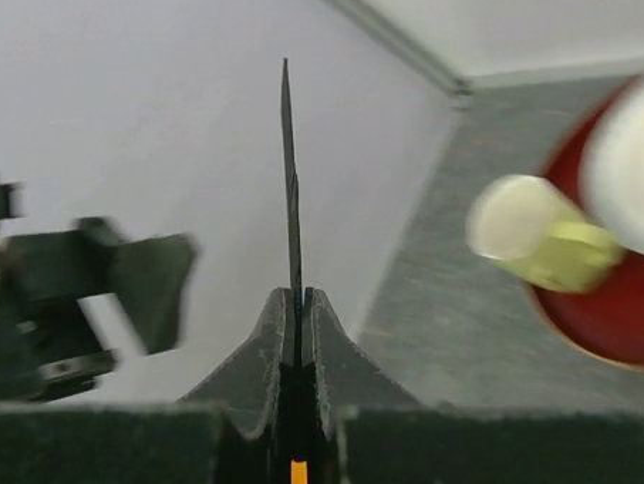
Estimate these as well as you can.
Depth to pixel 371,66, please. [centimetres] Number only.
81.9
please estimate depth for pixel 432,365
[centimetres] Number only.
66.2
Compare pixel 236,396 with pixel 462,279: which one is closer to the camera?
pixel 236,396
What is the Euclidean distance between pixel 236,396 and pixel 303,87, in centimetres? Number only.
73.7
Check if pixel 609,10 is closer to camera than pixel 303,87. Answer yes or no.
Yes.
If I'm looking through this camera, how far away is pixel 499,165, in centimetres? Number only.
71.0
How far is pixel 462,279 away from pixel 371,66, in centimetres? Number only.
35.0
